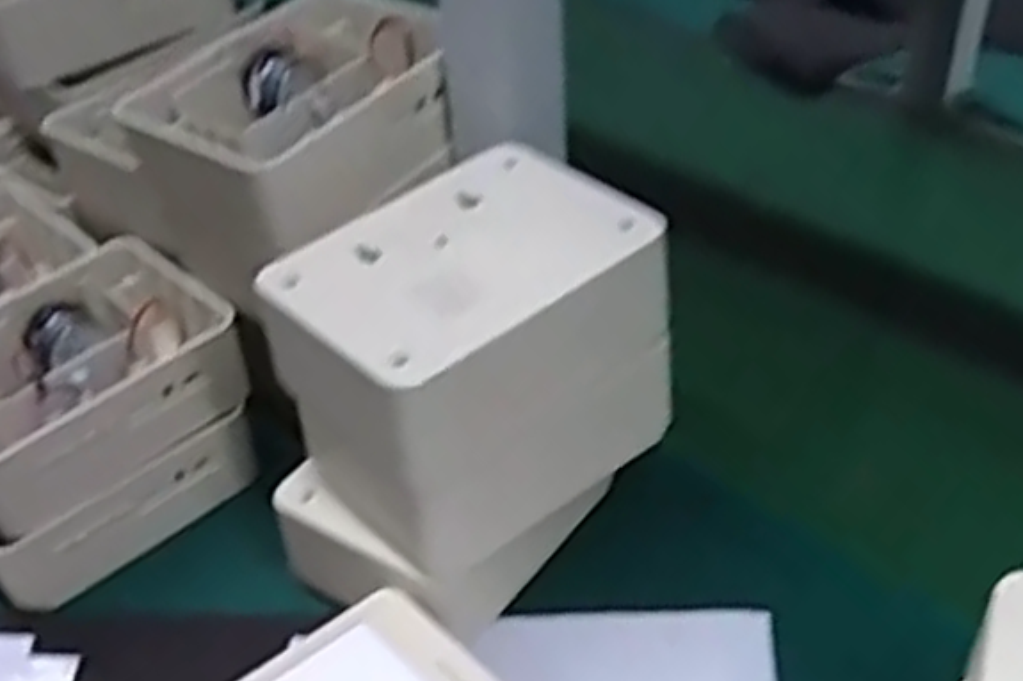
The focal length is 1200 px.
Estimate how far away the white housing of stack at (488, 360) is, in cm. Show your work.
Endpoints: (306, 451), (667, 258)
Actual span ≈ 17.5 cm
Span in pixels = √((667 − 306)² + (451 − 258)²) = 409 px
Distance from the camera = focal length × actual span ÷ span in pixels = 1200 × 17.5 ÷ 409 = 51.3 cm
